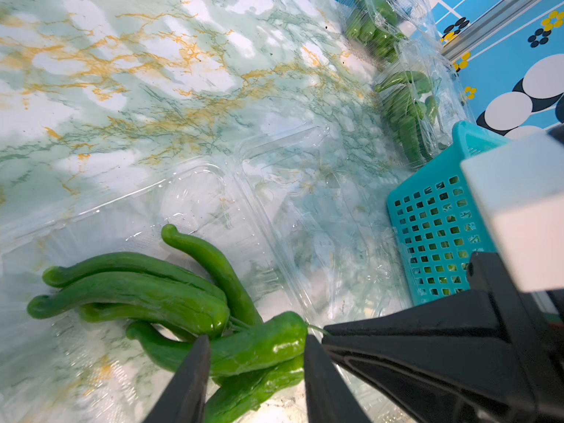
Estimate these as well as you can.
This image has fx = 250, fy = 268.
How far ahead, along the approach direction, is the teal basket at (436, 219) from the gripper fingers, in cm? 16.5 cm
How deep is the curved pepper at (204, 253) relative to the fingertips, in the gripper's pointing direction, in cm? 7.8 cm
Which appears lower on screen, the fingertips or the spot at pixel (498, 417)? the spot at pixel (498, 417)
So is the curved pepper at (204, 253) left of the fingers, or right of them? left
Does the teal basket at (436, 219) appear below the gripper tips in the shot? no
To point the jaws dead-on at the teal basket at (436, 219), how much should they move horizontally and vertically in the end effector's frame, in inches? 7.6 in to the right, 1.6 in down
